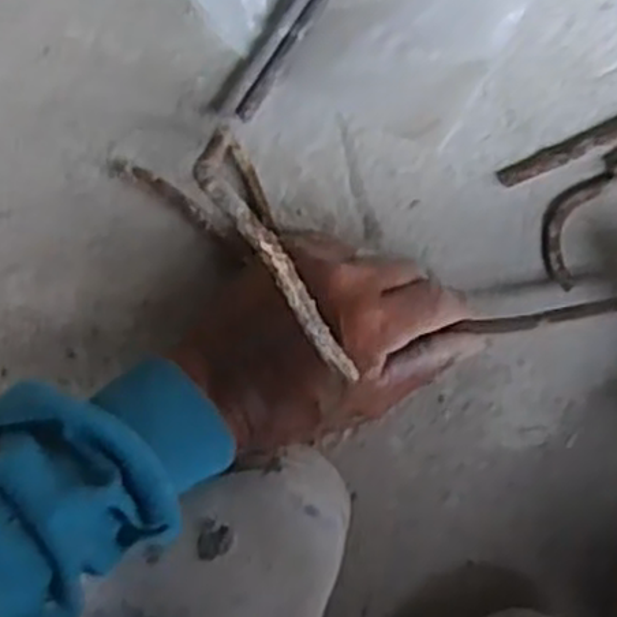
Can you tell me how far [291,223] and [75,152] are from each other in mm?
103

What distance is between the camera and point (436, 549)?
0.49 m

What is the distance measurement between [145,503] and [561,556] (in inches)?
9.21

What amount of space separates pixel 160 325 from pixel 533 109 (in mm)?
203

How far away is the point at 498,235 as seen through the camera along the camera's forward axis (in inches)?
18.50

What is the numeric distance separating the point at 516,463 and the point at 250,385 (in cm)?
15.6

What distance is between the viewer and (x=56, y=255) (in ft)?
1.49

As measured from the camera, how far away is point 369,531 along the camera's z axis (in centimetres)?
49.0

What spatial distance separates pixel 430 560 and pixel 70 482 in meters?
0.20

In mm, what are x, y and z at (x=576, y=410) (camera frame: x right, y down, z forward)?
(134, 50, 491)

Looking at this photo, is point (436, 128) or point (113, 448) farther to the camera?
point (436, 128)

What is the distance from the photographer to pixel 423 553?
0.49m

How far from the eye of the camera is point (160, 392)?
411mm

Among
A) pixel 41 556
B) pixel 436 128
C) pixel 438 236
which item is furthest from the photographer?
pixel 438 236

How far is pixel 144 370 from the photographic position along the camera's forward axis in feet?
1.36

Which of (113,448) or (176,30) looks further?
(176,30)

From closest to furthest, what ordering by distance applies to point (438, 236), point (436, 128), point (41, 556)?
1. point (41, 556)
2. point (436, 128)
3. point (438, 236)

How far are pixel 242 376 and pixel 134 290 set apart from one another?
0.08 meters

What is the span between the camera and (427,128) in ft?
1.40

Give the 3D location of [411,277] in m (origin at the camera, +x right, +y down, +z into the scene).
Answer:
(0.045, -0.014, 0.432)

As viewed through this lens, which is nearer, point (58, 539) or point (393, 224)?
point (58, 539)

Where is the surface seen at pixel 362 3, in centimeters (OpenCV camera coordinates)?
(2.5, -14.0, 43.9)

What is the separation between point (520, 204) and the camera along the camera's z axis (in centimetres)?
46.9
